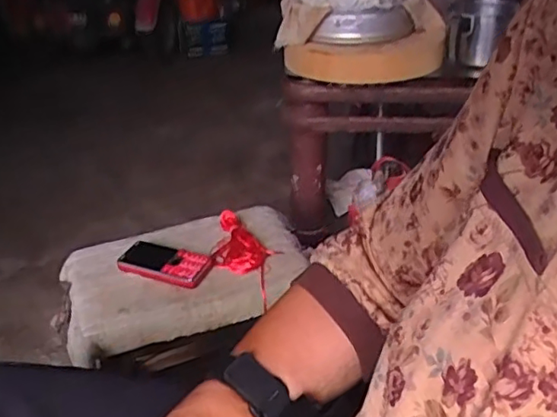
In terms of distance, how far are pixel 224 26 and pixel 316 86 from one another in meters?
1.472

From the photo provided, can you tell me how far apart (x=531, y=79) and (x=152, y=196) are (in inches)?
51.03

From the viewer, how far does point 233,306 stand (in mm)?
733

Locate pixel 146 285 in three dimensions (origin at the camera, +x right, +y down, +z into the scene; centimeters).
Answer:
(-17.1, 10.0, 74.8)

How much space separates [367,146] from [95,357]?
2.845 ft

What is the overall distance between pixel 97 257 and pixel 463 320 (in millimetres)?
676

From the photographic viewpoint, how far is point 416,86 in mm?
970

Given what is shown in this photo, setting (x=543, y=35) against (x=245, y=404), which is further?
(x=245, y=404)

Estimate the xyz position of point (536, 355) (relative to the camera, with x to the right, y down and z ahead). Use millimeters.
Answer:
(85, 49, 192)

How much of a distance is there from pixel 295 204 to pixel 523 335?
0.901 metres

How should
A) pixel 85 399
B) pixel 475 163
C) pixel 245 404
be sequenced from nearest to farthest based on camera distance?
1. pixel 475 163
2. pixel 245 404
3. pixel 85 399

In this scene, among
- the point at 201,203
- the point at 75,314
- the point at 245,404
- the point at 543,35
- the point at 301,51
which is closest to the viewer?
the point at 543,35

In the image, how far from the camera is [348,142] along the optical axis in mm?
1333

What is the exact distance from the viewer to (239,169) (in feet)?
5.444

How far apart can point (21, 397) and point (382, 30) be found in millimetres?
768

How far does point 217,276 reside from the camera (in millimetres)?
757

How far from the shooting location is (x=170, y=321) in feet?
2.344

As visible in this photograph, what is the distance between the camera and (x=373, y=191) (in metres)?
0.911

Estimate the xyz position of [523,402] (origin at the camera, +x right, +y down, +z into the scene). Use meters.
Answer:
(0.081, 0.064, 0.193)

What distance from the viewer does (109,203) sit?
1.431 meters

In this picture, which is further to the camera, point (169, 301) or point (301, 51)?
point (301, 51)

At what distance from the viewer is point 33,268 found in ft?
4.189

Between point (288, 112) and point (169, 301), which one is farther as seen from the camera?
point (288, 112)
